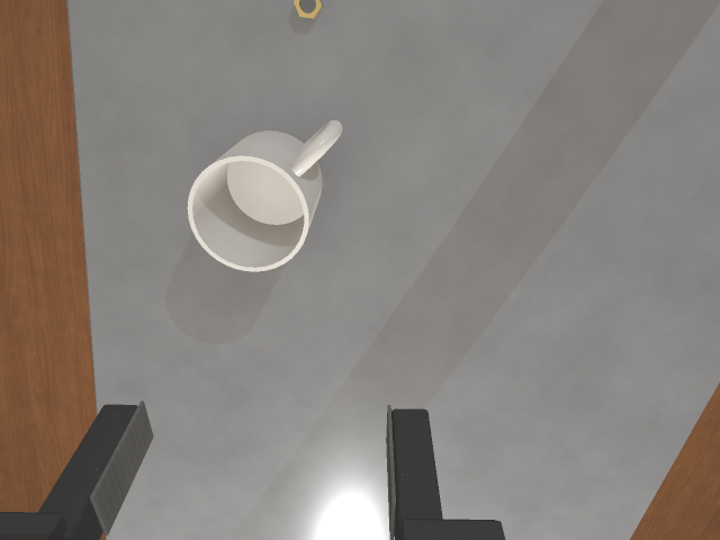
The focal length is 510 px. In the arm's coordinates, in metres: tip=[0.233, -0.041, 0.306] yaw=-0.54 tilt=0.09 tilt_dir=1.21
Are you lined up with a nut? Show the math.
Nut: at (304, 14)
Going straight down, the gripper lands at: (335, 177)
Gap right in the image ≈ -0.019 m
Gap up in the image ≈ 0.110 m
Image right, in the arm's axes = (cos(yaw), sin(yaw)) = (cos(-0.54), sin(-0.54)) = (0.858, -0.514)
Image up, in the arm's axes = (-sin(yaw), cos(yaw)) = (0.514, 0.858)
Move = gap right × image right + gap up × image up = -0.019 × (0.858, -0.514) + 0.110 × (0.514, 0.858) = (0.040, 0.104) m
Goal = tip + move = (0.233, -0.041) + (0.040, 0.104) = (0.273, 0.063) m
Distance to move = √(0.040² + 0.104²) = 0.111 m
Lined up (within 0.02 m)? 0.111 ≥ 0.02, so no
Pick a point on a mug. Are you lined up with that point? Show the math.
Mug: at (259, 199)
Going straight down, the gripper lands at: (335, 177)
Gap right in the image ≈ -0.058 m
Gap up in the image ≈ -0.017 m
Image right, in the arm's axes = (cos(yaw), sin(yaw)) = (cos(-0.54), sin(-0.54)) = (0.858, -0.514)
Image up, in the arm's axes = (-sin(yaw), cos(yaw)) = (0.514, 0.858)
Move = gap right × image right + gap up × image up = -0.058 × (0.858, -0.514) + (-0.017) × (0.514, 0.858) = (-0.059, 0.015) m
Goal = tip + move = (0.233, -0.041) + (-0.059, 0.015) = (0.174, -0.026) m
Distance to move = √((-0.059)² + 0.015²) = 0.061 m
Lined up (within 0.02 m)? 0.061 ≥ 0.02, so no
